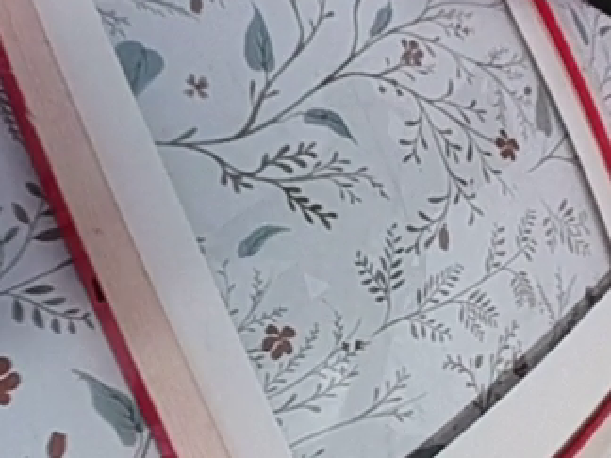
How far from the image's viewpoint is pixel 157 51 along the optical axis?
236mm

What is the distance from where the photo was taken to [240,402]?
225mm

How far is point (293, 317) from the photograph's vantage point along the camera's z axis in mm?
244

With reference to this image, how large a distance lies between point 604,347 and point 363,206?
196 mm

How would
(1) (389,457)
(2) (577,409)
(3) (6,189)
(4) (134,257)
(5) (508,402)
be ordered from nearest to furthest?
1. (3) (6,189)
2. (4) (134,257)
3. (1) (389,457)
4. (5) (508,402)
5. (2) (577,409)

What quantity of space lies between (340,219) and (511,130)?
0.139 m

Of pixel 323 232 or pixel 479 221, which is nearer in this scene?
pixel 323 232

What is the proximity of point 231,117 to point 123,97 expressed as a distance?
4.4 cm

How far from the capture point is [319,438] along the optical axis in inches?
9.47

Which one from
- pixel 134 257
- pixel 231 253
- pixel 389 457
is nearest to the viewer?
pixel 134 257

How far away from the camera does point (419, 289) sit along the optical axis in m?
0.283

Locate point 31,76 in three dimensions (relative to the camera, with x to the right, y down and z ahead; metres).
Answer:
(-0.094, -0.054, 0.205)

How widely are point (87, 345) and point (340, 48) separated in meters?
0.174

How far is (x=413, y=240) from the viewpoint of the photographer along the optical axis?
0.286 meters

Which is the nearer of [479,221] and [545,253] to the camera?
[479,221]

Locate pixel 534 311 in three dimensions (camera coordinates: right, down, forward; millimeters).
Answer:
(122, 43, 326)

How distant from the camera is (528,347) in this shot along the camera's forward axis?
319 mm

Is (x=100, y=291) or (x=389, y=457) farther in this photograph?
(x=389, y=457)

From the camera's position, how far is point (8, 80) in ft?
0.659

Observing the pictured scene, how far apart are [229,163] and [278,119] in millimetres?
31

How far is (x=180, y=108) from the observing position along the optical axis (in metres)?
0.236

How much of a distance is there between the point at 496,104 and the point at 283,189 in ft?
0.511

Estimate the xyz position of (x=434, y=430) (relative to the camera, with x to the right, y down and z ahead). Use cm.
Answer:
(5.9, 8.8, 27.3)
